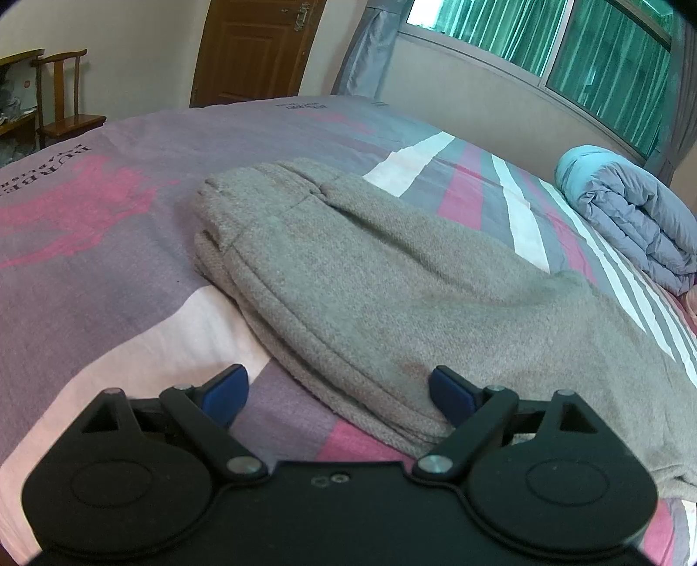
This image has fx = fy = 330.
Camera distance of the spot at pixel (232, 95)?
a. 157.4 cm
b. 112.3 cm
a
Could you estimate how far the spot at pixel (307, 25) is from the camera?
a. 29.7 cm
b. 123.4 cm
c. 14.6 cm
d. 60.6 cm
b
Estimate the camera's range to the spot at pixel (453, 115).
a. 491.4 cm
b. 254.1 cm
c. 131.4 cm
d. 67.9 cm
c
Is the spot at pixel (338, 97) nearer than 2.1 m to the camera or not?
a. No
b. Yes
b
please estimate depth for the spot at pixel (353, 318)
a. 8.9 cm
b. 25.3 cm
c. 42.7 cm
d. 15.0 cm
d
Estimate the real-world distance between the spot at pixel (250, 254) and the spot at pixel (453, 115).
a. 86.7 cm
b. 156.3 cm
b
